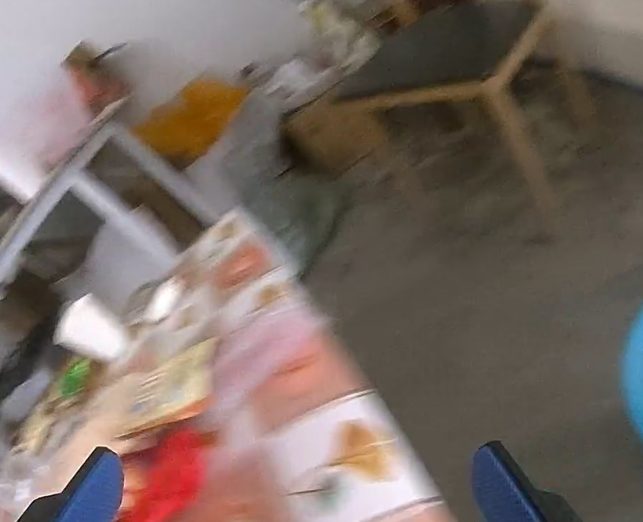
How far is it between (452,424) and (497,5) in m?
0.835

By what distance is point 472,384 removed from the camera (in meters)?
0.747

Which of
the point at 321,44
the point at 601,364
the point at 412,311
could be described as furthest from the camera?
the point at 321,44

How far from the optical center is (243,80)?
195.3cm

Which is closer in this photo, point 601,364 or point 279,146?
point 601,364

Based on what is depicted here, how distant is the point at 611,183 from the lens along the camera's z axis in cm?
82.3

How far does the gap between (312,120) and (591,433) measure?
49.72 inches

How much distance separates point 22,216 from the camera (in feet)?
2.734

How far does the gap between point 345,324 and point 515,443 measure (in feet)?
1.758

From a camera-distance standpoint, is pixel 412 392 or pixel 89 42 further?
pixel 89 42

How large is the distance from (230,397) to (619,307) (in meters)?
0.679

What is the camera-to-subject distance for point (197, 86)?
174.6 centimetres

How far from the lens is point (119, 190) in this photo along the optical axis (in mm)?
1871

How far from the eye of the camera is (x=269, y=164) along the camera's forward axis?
1.431 meters

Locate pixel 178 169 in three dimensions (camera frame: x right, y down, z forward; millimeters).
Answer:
(-595, -403, 1779)

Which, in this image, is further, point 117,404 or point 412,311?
point 412,311

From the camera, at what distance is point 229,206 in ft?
5.728

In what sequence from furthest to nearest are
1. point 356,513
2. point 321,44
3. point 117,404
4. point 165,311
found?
point 321,44, point 165,311, point 117,404, point 356,513

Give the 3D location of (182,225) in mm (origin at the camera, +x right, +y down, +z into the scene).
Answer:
(-552, -151, 1713)

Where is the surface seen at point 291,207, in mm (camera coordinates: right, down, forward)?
(-87, -162, 1315)

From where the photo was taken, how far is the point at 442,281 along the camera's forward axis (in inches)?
37.86

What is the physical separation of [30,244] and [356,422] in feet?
7.007

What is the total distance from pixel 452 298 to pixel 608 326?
35.0 cm
